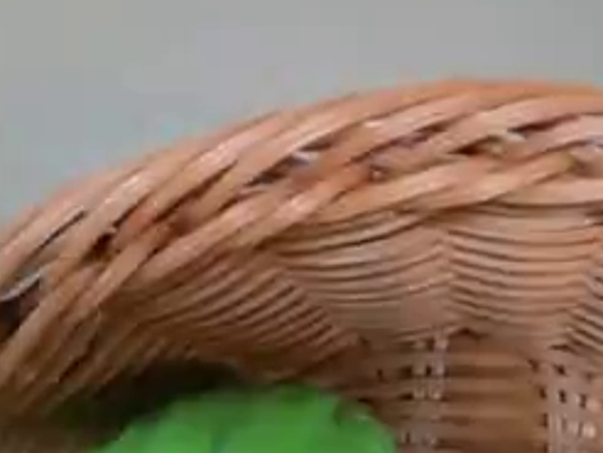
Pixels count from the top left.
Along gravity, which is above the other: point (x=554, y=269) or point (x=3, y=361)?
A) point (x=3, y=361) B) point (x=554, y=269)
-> A
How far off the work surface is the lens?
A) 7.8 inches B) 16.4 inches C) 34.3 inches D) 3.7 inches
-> A
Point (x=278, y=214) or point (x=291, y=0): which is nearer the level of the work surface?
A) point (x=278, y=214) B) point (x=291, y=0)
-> B
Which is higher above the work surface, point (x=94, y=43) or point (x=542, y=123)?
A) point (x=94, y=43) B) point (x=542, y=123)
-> B
